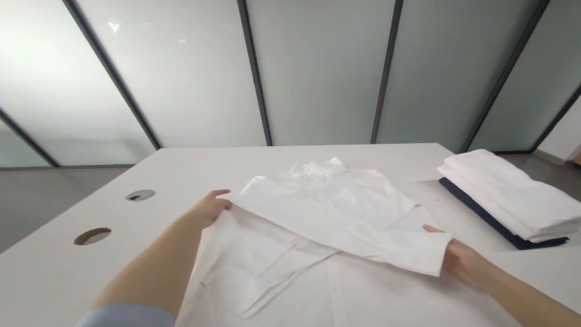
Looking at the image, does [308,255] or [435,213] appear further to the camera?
[435,213]

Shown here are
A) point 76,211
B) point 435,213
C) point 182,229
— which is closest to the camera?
point 182,229

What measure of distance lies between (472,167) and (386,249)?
0.373 meters

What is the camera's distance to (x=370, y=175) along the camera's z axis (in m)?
0.699

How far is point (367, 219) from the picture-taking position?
1.595 feet

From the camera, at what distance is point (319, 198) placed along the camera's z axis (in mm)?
598

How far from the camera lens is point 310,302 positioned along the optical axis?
1.075ft

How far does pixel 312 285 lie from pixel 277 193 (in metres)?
0.330

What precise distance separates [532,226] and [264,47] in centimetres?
194.8

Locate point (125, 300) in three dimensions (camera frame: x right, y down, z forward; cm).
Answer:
(-18.2, 20.3, 26.2)

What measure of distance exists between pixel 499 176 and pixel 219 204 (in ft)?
2.068

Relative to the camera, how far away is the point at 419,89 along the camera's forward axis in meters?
1.819

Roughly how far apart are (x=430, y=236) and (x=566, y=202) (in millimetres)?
276

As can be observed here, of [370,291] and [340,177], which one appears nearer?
[370,291]

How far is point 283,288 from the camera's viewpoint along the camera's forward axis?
356mm

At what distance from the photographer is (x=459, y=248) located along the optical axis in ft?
0.970

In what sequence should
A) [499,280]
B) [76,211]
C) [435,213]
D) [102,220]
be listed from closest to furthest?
[499,280]
[435,213]
[102,220]
[76,211]

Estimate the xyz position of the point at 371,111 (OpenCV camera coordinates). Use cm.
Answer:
(72.8, -61.0, 201.2)

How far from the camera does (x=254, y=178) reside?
0.716 meters

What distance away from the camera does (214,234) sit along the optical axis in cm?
48.6

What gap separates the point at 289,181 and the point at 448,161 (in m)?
0.466

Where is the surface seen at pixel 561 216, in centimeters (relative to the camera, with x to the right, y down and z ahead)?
(48.9, 12.5, 32.5)
